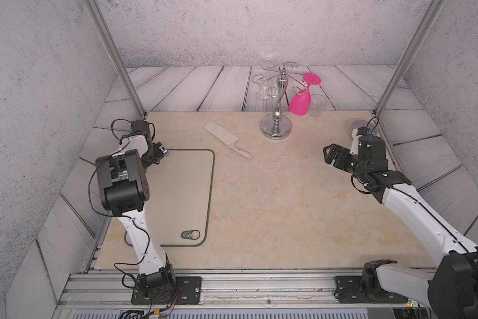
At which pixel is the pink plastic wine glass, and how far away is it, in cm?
(299, 104), 105.1 cm
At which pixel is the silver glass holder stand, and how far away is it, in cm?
(276, 126), 116.5 cm
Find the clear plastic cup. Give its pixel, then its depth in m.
(318, 101), 1.221 m
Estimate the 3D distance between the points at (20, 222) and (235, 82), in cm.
85.1
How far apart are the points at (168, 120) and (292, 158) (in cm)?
62.4
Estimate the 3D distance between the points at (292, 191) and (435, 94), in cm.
62.9
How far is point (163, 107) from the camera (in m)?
1.263
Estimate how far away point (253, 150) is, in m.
1.097
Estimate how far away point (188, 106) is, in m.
1.264
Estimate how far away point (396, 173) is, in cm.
60.7
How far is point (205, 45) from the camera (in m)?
1.009
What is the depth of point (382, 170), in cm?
64.4
